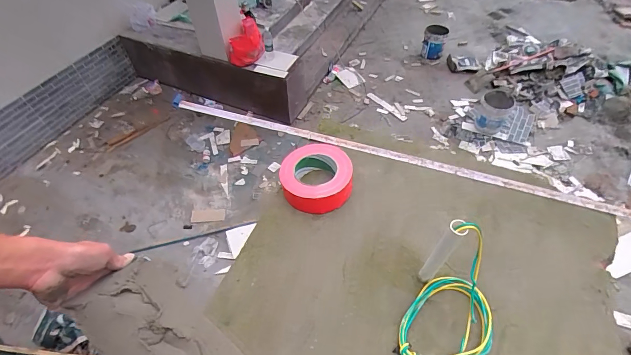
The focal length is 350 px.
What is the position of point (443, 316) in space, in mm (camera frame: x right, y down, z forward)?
(188, 204, 510)

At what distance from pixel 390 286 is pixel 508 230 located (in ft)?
0.766

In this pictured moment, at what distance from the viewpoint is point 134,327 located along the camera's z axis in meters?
0.445

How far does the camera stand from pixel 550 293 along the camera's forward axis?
530 mm

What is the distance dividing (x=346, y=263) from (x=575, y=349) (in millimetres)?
334

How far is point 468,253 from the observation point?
0.553 m

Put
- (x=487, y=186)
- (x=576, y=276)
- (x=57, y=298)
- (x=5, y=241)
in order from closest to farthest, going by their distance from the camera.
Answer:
(x=5, y=241)
(x=57, y=298)
(x=576, y=276)
(x=487, y=186)

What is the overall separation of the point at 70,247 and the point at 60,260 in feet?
0.066

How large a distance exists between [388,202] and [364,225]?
67 mm

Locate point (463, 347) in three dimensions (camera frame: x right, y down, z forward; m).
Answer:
(0.197, 0.226, 0.463)

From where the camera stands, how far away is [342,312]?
511 mm

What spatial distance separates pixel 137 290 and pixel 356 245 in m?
0.333

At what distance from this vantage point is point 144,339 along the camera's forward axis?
44.4cm

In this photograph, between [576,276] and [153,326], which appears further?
[576,276]

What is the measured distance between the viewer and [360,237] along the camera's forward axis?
0.585 meters

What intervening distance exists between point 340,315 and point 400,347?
9.1 centimetres

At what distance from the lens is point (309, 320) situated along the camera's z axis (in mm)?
508

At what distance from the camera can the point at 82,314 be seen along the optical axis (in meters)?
0.463

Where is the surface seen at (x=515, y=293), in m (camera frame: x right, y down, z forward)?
(0.307, 0.177, 0.532)

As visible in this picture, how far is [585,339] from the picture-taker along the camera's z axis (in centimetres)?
48.6

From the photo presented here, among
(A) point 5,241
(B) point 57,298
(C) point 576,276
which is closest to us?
(A) point 5,241

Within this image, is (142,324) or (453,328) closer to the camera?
(142,324)
